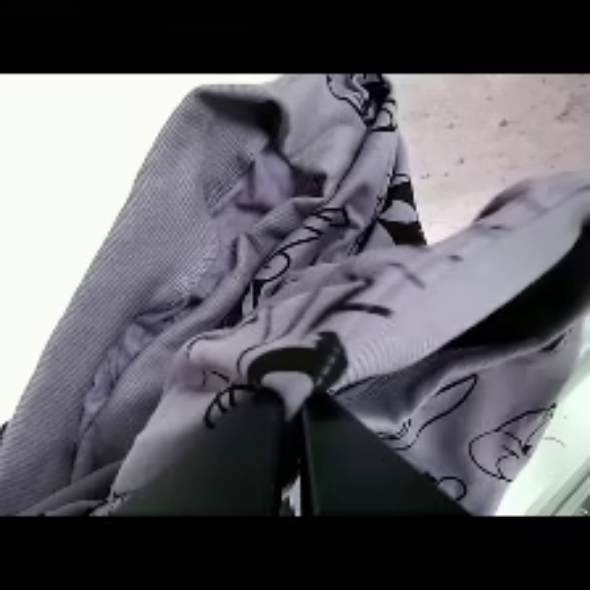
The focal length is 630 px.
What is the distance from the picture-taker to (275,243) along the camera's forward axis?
360mm

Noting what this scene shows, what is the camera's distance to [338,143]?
14.38 inches

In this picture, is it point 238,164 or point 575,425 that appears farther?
point 575,425

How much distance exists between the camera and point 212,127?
13.33 inches

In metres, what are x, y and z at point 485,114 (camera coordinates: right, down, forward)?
(0.146, -0.132, 0.437)

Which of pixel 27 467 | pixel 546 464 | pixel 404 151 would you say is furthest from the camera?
pixel 546 464

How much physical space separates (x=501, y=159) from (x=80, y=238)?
0.30 m

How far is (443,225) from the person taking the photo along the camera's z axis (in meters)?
0.43

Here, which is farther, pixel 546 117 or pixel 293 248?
pixel 546 117

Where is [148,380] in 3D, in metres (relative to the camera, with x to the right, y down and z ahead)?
(-0.064, 0.038, 0.322)

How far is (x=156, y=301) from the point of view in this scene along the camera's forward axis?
0.33 metres

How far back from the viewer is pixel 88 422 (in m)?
0.32

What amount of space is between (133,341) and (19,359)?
55 mm

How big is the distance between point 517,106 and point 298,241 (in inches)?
8.47

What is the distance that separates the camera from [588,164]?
493mm

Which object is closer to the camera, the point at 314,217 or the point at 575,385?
the point at 314,217

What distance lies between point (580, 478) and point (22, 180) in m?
0.51

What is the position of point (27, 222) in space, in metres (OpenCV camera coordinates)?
(-0.117, -0.039, 0.300)

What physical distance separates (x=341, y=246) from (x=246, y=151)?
7.5 centimetres

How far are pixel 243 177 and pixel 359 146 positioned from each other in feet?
0.24

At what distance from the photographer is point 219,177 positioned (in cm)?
34.7

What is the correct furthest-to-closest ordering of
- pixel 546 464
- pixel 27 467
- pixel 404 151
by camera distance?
pixel 546 464
pixel 404 151
pixel 27 467

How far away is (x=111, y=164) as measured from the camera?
0.32 metres
